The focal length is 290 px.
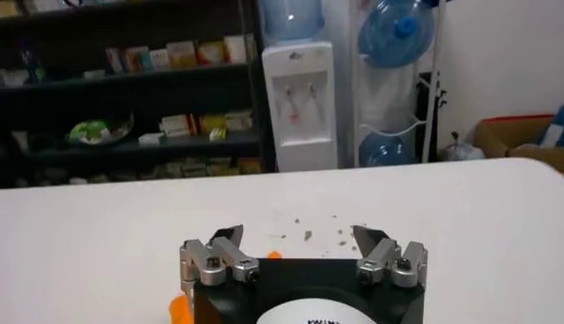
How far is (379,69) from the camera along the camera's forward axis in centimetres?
158.0

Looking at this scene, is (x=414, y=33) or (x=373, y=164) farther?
(x=373, y=164)

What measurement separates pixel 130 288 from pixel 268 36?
1.248m

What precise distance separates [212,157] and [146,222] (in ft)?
4.867

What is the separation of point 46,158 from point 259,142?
127.5 cm

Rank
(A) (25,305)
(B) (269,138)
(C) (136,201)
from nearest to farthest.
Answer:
(A) (25,305)
(C) (136,201)
(B) (269,138)

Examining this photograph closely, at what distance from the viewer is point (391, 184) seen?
0.411 m

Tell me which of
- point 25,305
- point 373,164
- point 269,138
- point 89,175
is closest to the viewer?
point 25,305

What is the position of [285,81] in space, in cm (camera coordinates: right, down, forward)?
(0.3, -35.9, 126.7)

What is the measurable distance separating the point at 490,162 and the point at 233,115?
4.500ft

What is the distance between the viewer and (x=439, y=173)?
1.380 feet

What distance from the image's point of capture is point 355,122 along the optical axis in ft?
4.745

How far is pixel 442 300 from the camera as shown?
0.249 meters

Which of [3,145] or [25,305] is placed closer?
[25,305]

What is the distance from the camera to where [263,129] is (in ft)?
5.429

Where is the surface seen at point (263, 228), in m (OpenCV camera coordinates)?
(-0.027, 0.082, 0.362)

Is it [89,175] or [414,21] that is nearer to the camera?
[414,21]

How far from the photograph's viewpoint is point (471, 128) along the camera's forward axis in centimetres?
169.4

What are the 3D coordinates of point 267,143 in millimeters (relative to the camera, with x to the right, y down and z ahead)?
(-104, -117, 1688)

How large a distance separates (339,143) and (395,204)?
1.428 m

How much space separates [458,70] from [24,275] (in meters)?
1.856

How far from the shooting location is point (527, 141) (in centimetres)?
160.1

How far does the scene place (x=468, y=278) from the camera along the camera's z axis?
0.264 meters
